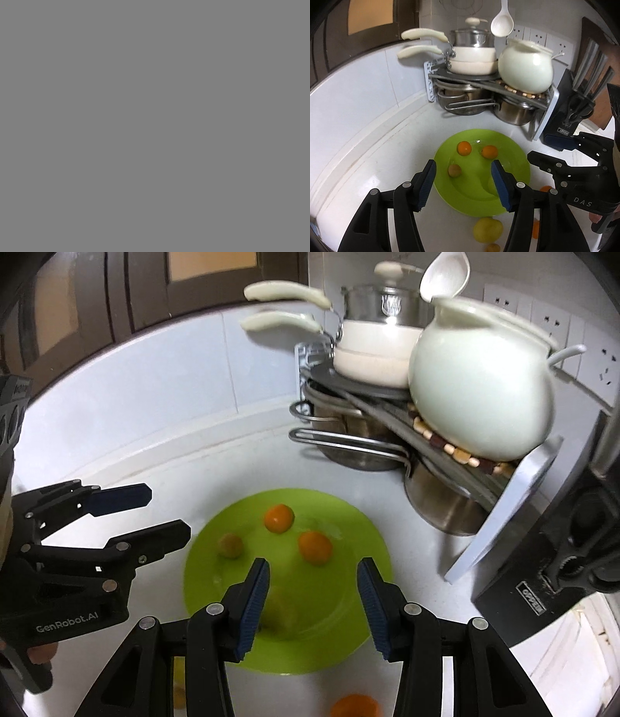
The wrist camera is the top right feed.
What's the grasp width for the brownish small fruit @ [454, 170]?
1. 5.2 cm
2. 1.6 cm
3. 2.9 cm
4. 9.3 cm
3
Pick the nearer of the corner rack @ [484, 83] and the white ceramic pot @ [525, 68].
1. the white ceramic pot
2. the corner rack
1
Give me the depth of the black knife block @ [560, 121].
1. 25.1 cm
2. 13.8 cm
1
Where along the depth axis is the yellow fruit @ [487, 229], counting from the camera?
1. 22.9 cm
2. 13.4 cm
2
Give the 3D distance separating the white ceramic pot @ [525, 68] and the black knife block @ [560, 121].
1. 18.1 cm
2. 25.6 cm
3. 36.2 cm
1
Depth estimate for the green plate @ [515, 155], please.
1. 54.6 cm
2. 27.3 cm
2
